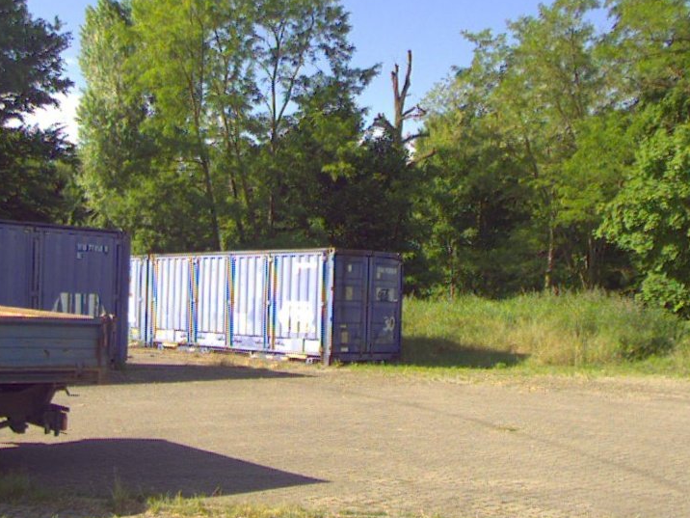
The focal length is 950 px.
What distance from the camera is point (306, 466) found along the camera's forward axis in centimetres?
853

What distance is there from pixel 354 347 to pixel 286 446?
13.2 meters

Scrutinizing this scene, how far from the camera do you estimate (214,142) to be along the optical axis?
142 feet

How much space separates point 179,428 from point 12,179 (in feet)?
85.2

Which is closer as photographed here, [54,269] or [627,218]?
[54,269]

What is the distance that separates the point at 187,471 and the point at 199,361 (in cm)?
1064

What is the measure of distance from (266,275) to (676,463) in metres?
14.6

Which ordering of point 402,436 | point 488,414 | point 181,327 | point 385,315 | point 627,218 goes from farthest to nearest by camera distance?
1. point 627,218
2. point 181,327
3. point 385,315
4. point 488,414
5. point 402,436

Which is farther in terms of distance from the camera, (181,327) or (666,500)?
(181,327)

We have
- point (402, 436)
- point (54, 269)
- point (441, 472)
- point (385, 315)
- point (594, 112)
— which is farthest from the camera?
point (594, 112)

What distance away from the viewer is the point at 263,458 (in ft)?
28.6

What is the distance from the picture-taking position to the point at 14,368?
7.35 metres

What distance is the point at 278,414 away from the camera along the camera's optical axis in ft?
38.3

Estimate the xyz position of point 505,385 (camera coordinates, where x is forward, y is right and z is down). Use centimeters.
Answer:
(1656, 263, 206)

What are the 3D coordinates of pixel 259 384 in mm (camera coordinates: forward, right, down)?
(14940, -1370, 1907)

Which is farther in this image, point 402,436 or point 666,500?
point 402,436

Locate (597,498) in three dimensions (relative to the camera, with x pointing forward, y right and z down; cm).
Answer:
(779, 194, 181)

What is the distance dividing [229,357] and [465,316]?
8478 mm

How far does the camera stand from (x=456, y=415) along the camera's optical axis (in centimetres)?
1240

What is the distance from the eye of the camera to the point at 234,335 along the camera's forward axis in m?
24.0

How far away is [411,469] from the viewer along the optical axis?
340 inches

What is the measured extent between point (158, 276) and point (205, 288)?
2057 mm

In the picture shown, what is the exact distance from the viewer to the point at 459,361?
21328 mm
